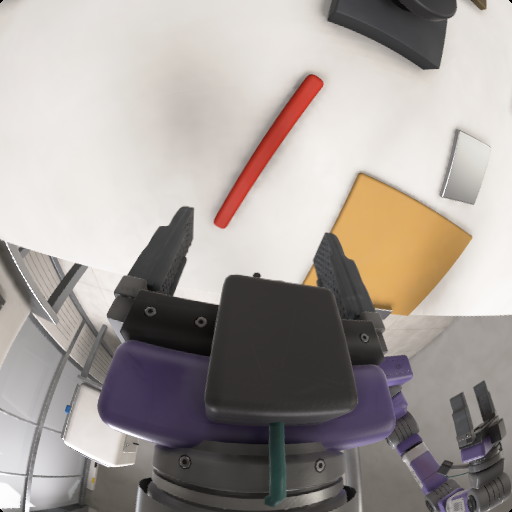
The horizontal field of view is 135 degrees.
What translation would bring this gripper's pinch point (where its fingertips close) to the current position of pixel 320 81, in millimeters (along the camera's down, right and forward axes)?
(-144, 58, -10)

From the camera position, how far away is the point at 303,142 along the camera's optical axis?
199 millimetres

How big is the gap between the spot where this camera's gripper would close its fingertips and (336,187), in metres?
0.132

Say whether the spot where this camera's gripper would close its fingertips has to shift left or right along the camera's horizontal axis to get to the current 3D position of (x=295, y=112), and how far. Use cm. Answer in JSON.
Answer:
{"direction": "right", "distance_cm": 3.5}

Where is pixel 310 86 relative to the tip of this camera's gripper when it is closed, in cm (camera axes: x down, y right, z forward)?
(-13.9, 4.8, -0.6)

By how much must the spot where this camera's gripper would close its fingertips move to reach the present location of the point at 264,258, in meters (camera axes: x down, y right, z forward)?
(0.019, 0.010, 0.140)

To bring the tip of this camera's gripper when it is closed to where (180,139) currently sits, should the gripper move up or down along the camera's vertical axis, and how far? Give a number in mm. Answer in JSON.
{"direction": "up", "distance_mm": 108}

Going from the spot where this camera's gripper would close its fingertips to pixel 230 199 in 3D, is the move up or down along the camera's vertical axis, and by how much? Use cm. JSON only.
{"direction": "up", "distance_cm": 4.6}

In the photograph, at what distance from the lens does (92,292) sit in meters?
1.744

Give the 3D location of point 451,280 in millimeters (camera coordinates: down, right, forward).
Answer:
(51, 410, 322)

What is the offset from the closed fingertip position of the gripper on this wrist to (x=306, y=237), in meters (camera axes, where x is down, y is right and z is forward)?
(-0.008, 0.064, 0.116)

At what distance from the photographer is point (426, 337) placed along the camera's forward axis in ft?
7.275

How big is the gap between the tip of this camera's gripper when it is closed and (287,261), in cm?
15.0

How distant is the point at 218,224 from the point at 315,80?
0.615ft

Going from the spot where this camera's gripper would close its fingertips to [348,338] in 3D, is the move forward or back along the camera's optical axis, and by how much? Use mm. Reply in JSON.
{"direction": "back", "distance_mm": 86}

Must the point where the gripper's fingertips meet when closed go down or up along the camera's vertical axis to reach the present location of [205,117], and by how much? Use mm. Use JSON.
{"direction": "up", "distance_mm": 125}

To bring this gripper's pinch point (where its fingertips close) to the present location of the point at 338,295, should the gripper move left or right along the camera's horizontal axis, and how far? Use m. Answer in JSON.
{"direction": "right", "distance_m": 0.046}

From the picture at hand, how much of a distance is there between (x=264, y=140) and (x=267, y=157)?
0.018 metres

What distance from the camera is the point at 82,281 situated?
165.1cm
